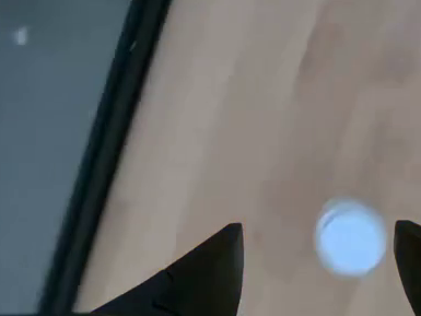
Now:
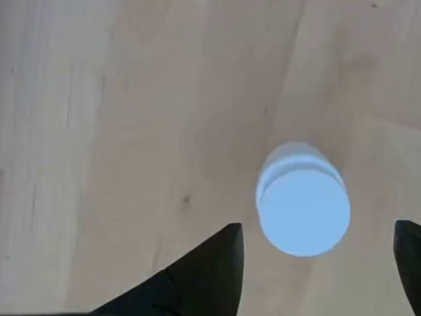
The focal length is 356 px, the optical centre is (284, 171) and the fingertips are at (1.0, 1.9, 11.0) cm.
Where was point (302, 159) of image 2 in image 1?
[350, 208]
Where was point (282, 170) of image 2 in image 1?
[337, 214]
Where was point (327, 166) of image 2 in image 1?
[369, 215]
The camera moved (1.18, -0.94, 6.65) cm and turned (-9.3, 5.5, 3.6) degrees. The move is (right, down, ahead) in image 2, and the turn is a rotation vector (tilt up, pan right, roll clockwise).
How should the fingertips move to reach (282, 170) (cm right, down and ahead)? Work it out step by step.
Match in image 1: (337, 214)
Lens distortion: small
With the camera's turn undone = (337, 214) rotated by (9.3, -5.5, -3.6) degrees = (303, 154)
Shift in x = 303 − 282 = 21 px
Pixels from centre = 303 − 284 = 19 px
Depth = (focal length × move right − pixels from centre × move ahead) ÷ shift = (356 × 1.18 − 19 × 6.65) ÷ 21 = (420.08 − 126.35) ÷ 21 = 293.73 ÷ 21 = 14.0 cm
Right of the camera = (x − centre x) × depth ÷ focal length = (282 − 284) × 14.0 ÷ 356 = -0.1 cm
Down from the camera = (y − centre y) × depth ÷ focal length = (170 − 171) × 14.0 ÷ 356 = 0.0 cm
From the fingertips = (right, down, depth) − fingertips = (-0.1, 0.0, 14.0) − (1.0, 1.9, 11.0) = (-1.1, -1.9, 3.0) cm
Between the fingers? no
